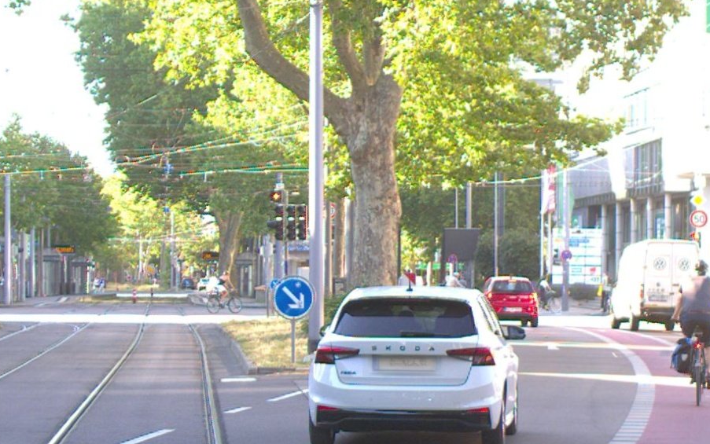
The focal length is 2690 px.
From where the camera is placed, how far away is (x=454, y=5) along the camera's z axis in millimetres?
45206

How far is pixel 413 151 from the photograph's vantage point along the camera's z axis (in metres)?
54.3

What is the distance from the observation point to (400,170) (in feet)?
177

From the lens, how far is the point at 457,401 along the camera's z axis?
22.6 meters

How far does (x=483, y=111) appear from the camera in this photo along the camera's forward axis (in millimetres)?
60272

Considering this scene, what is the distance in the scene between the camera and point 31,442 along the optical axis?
79.5 ft

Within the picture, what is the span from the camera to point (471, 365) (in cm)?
2268

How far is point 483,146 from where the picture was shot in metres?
62.2

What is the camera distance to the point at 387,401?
891 inches
